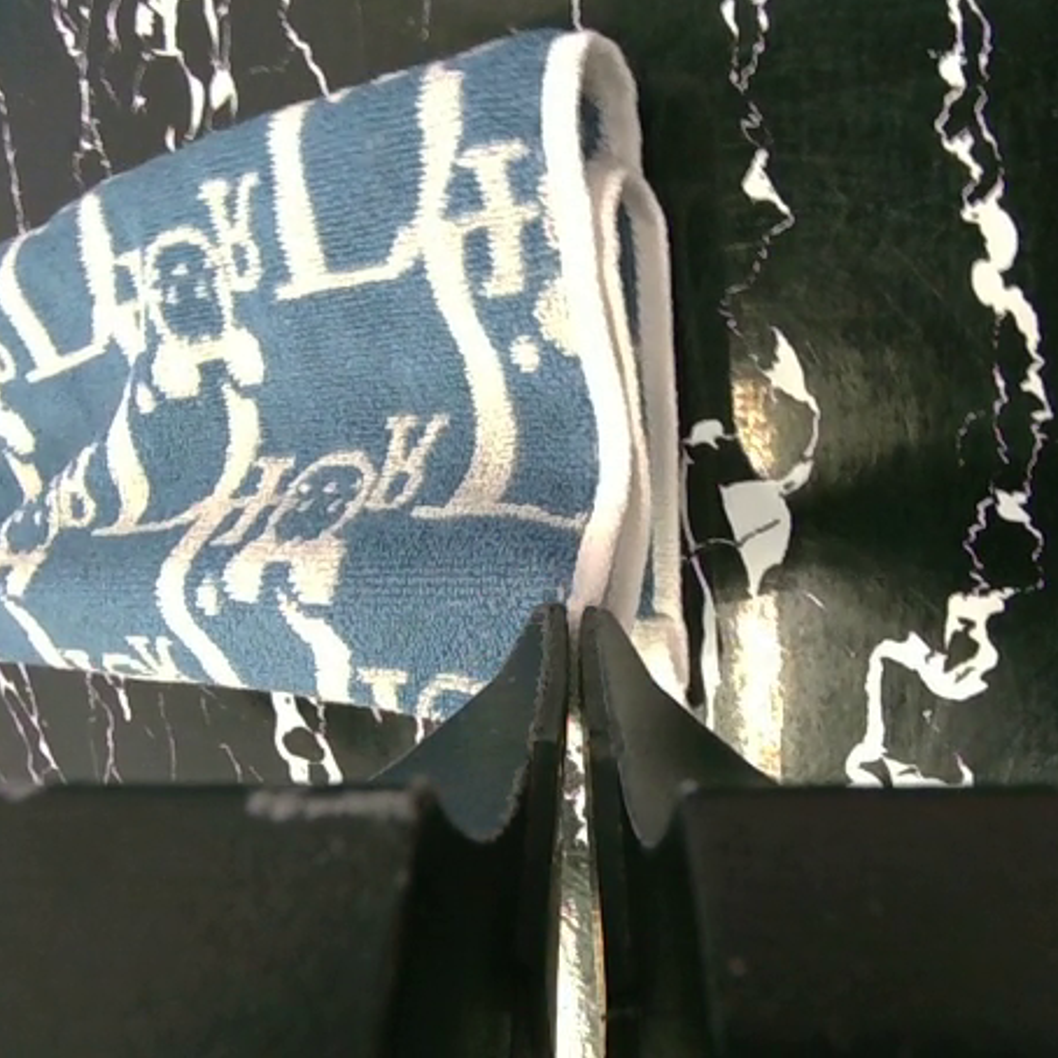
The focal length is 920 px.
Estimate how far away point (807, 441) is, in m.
0.169
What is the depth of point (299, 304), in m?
0.190
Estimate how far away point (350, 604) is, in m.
0.173
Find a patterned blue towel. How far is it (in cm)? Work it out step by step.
Position in the image: (308, 404)
Endpoints: (271, 114), (317, 695)
Span in the image = √((317 − 271)² + (695 − 114)²) = 583 px
Real span ≈ 11.9 cm
Depth = focal length × real span / span in the image = 920 × 11.9 / 583 = 18.8 cm
